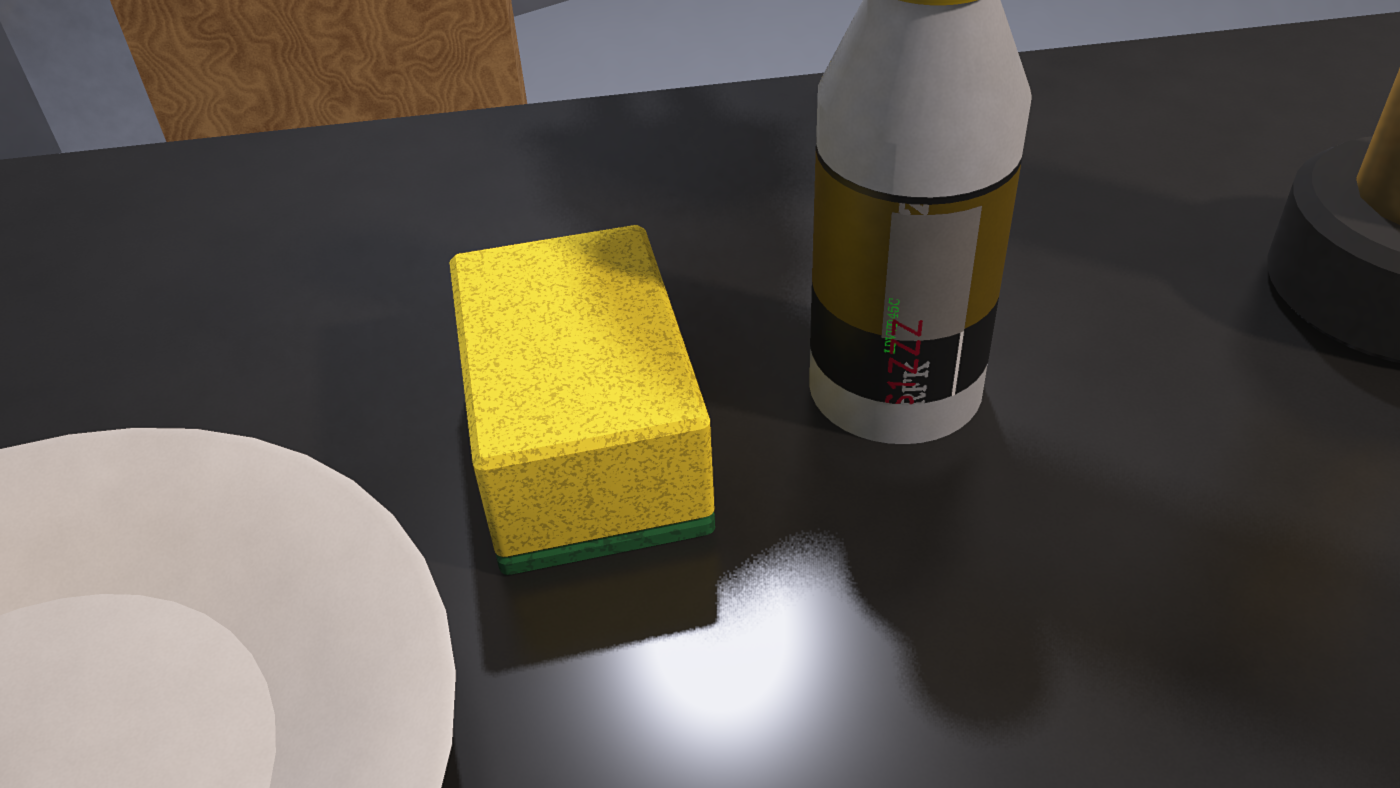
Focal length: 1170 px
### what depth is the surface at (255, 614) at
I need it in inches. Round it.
Around 11 inches.

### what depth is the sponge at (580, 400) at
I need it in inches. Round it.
Around 11 inches.

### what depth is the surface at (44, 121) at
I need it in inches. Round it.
Around 84 inches.

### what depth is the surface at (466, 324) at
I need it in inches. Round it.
Around 12 inches.

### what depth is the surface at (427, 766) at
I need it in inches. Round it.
Around 9 inches.

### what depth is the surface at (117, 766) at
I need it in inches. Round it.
Around 10 inches.

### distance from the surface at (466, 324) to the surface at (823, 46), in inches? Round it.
approx 86 inches

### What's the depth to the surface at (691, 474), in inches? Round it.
Roughly 11 inches.

